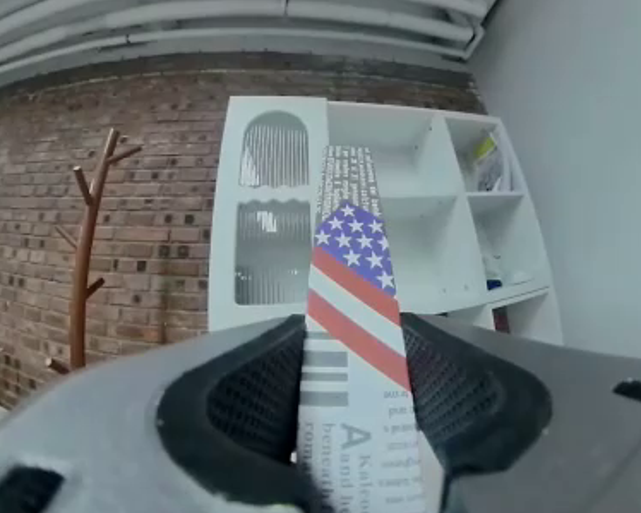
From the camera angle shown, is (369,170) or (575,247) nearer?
(369,170)

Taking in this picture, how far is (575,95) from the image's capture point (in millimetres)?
628

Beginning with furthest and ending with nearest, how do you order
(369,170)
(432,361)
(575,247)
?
(575,247) → (369,170) → (432,361)

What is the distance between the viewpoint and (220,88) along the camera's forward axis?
103.3 cm

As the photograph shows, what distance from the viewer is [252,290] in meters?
0.602

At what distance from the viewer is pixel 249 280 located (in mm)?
604

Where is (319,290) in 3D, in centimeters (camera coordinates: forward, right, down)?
(10.9, 0.0, 1.4)

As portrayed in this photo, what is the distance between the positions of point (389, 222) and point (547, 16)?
4.166ft

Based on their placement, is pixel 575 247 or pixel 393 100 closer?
pixel 575 247

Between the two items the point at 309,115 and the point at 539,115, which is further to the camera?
the point at 539,115

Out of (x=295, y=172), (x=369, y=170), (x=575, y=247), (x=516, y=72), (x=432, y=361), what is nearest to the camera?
(x=432, y=361)

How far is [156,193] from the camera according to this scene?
93.0 cm

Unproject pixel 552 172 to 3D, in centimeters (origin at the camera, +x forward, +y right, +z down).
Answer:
(84.8, 103.3, -32.0)

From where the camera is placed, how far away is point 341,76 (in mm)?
1108

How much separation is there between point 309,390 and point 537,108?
57.21 inches

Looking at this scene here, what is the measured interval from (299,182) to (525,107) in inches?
48.02

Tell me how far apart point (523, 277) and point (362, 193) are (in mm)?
838

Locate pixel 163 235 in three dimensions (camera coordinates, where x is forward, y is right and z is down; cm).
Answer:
(90.9, -58.3, -5.4)

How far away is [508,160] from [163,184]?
1.320 m

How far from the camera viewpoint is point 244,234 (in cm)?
61.8

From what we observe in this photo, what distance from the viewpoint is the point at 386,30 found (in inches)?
38.85

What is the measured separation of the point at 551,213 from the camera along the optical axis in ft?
2.950

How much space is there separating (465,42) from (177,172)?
1.589m
